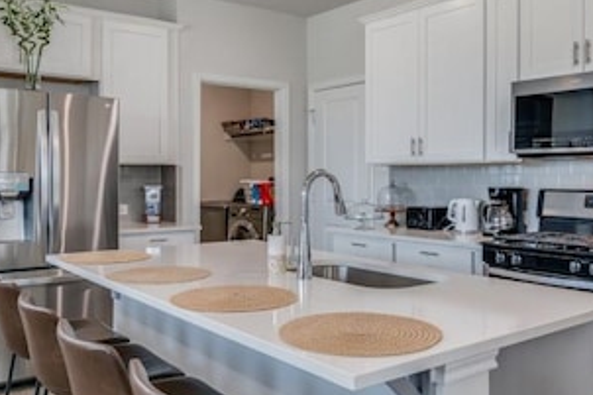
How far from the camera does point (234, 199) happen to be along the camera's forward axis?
23.8 feet

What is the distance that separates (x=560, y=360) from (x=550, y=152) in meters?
1.98

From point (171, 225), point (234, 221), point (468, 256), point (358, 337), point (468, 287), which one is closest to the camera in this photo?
point (358, 337)

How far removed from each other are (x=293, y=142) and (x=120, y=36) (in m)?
1.81

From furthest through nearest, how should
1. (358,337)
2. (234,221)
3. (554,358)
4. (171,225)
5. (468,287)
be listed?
(234,221)
(171,225)
(468,287)
(554,358)
(358,337)

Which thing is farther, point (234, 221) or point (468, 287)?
point (234, 221)

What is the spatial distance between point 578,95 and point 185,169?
2.93 m

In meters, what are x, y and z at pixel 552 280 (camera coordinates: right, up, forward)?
(1.26, -0.40, 3.03)

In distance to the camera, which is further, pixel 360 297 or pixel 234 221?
pixel 234 221

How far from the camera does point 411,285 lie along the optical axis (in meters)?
2.13

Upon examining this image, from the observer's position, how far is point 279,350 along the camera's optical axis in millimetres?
1320

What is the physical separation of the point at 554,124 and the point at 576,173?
1.27ft

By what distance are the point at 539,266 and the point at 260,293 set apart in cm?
180

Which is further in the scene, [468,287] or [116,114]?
[116,114]

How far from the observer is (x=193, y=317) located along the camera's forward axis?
64.4 inches

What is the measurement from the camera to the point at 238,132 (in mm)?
7415

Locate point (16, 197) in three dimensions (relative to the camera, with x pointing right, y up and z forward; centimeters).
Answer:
(-166, 0, 368)

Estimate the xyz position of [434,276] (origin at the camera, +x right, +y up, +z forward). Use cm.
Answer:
(49, -28, 219)

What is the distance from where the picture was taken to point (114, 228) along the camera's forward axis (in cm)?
404

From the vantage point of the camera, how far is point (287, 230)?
5.90 m

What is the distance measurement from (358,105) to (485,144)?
5.42 ft

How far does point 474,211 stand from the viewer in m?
4.03

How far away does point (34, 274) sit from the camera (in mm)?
3761
